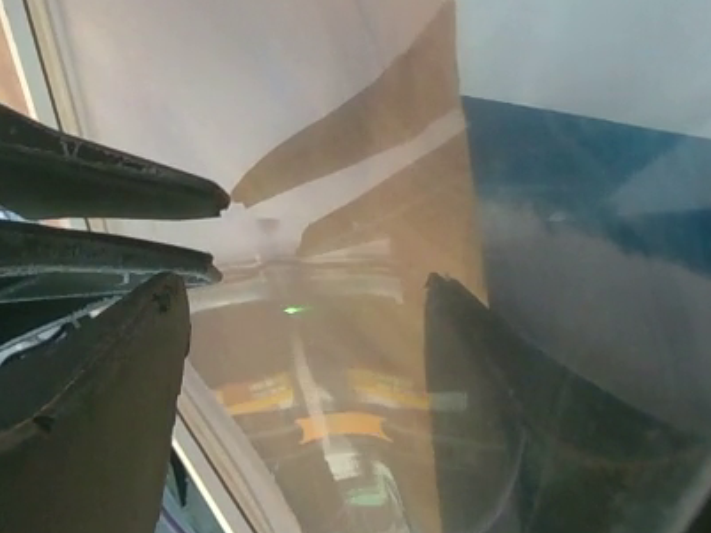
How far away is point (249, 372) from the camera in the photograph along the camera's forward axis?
0.307m

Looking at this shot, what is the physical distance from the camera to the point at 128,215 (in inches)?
6.89

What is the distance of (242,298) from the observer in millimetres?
276

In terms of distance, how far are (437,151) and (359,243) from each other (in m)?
0.048

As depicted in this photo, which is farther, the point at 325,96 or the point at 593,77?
the point at 325,96

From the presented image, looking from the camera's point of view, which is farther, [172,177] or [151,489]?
[172,177]

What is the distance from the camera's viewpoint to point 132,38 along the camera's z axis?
253 mm

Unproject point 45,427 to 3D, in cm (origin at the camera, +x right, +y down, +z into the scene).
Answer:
(-3.1, 1.6, 7.6)

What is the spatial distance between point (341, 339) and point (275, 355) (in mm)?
59

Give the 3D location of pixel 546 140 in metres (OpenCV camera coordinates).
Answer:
(0.029, -0.019, 0.115)

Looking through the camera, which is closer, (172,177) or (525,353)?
(525,353)

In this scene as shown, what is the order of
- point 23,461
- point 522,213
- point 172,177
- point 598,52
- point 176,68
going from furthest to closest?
1. point 176,68
2. point 172,177
3. point 522,213
4. point 598,52
5. point 23,461

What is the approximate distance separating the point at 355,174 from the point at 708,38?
9.9 centimetres

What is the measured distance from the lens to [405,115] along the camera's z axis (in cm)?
14.9

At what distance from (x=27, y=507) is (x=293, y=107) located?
0.129 meters

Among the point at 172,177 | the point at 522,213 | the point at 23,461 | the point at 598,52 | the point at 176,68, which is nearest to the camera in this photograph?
the point at 23,461

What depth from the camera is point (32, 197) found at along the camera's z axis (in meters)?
0.164

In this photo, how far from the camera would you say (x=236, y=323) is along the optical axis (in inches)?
11.52

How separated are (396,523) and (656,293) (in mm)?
165

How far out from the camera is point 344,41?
0.506 ft

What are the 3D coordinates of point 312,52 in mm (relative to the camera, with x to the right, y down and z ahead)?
(-9, -48, 165)

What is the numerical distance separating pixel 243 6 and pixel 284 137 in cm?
3.4

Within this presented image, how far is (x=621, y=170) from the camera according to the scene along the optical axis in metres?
0.102
